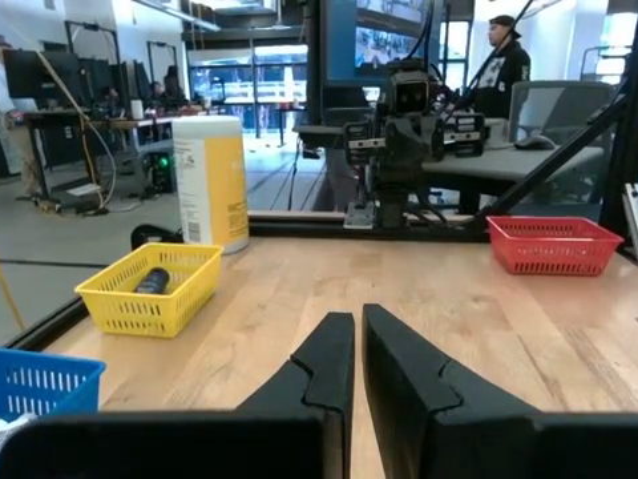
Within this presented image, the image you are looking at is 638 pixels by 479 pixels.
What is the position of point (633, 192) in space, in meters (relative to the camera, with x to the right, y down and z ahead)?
(0.472, -0.071, 0.645)

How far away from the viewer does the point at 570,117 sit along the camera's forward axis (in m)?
1.468

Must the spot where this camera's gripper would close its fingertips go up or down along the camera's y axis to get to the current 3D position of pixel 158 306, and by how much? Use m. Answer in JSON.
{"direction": "down", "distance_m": 0.049}

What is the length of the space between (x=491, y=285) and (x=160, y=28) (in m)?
4.833

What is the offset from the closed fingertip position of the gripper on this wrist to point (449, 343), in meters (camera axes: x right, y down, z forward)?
(0.125, 0.087, 0.331)

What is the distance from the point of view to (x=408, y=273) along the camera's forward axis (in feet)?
2.030

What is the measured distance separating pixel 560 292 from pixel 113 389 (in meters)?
0.524

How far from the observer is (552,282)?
57.6 centimetres

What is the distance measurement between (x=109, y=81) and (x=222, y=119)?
3.770 metres

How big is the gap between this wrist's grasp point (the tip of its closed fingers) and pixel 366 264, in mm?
550

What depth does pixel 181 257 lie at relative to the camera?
57.4 cm

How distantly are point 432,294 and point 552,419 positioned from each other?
1.750 feet

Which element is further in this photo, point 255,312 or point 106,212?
point 106,212

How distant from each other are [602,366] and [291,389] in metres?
0.440

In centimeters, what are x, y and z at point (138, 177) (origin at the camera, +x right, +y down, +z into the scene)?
(-168.5, -57.6, 400.0)

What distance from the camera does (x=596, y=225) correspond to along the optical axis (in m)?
0.647

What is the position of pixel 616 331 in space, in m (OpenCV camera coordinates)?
(0.316, 0.098, 0.455)

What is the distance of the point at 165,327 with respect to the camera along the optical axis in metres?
0.453

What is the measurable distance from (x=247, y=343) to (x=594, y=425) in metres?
0.434

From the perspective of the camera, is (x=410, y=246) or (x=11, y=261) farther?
(x=11, y=261)

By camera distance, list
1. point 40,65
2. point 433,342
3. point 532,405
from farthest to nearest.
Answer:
point 40,65 → point 433,342 → point 532,405

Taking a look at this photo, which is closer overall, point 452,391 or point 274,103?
point 452,391

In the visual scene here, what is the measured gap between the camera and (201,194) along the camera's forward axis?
67.0 cm

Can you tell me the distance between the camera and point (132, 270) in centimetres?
53.9

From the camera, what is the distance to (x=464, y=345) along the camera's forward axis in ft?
1.435

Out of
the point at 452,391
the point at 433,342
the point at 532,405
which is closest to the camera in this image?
the point at 452,391

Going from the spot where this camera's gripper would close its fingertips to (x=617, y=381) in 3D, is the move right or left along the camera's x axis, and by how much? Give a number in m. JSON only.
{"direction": "right", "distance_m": 0.255}
